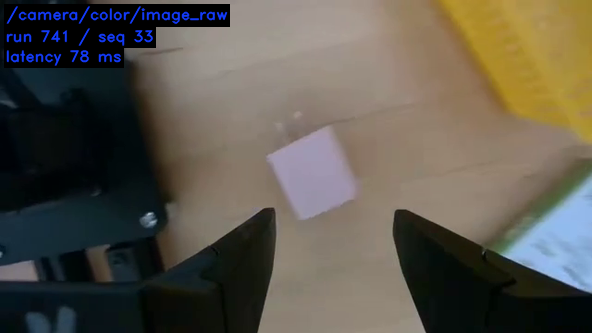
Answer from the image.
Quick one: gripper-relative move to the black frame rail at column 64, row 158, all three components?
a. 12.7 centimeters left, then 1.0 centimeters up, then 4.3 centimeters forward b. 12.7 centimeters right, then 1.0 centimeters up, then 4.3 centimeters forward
a. 12.7 centimeters left, then 1.0 centimeters up, then 4.3 centimeters forward
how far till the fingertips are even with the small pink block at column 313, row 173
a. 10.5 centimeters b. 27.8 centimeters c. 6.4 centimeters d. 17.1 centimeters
c. 6.4 centimeters
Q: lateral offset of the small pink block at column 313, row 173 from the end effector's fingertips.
0.2 centimeters left
